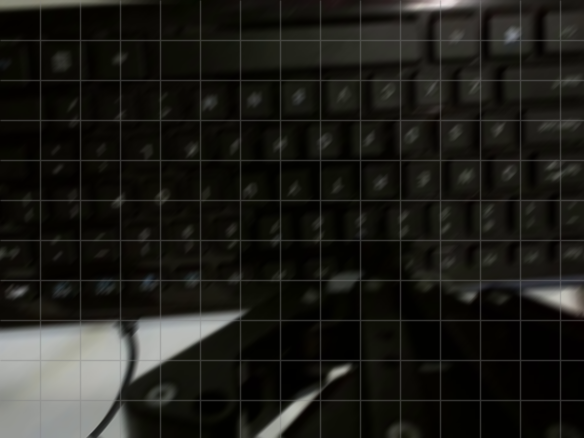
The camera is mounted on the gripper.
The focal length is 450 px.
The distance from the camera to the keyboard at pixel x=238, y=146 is 19.2 cm.
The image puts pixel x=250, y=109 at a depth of 19.0 cm.
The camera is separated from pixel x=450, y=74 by 19.4 cm.
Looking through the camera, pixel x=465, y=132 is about 19.5 cm away.
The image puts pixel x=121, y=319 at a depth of 20.5 cm.
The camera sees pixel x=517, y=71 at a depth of 19.2 cm.
